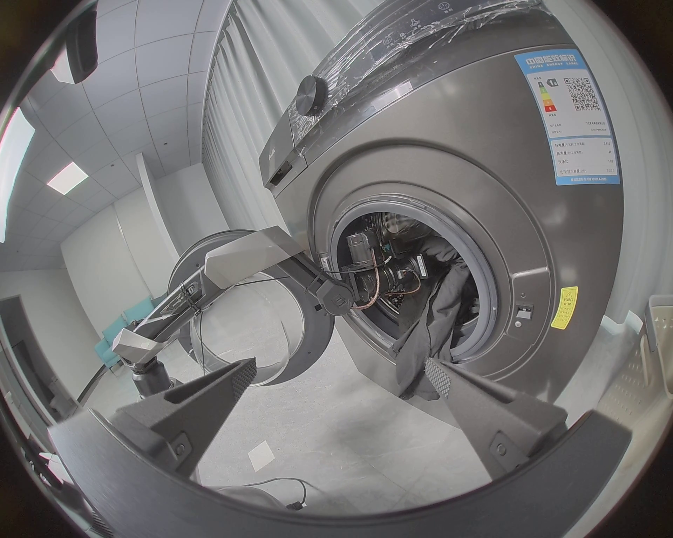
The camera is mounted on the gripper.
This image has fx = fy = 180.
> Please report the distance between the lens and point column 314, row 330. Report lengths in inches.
Roughly 18.0 inches.
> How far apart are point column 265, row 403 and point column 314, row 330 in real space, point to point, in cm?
Roughly 58.6 centimeters.
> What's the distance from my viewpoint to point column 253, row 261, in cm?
Roughly 25.8 centimeters.
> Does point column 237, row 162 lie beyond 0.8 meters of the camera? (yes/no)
Yes.
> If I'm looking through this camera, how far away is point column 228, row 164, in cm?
Roughly 197.6 centimeters.
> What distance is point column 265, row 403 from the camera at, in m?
Roughly 0.689 meters.
